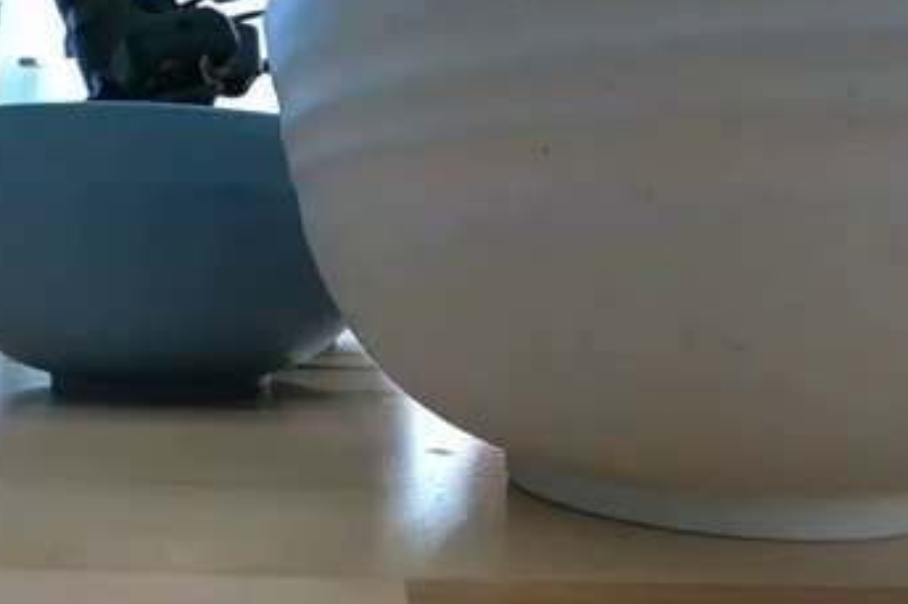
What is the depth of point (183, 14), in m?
0.450
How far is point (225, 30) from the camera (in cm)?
45.7
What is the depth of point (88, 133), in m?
0.562
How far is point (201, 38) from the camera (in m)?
0.450
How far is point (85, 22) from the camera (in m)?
0.507
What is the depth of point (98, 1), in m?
0.508
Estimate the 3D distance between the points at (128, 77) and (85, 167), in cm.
13.3
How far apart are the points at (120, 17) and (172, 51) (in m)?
0.087
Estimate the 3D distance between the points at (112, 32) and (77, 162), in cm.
10.6
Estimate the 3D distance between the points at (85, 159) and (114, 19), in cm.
10.1
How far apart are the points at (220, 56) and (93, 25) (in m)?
0.086
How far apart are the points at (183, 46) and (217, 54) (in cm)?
3.9
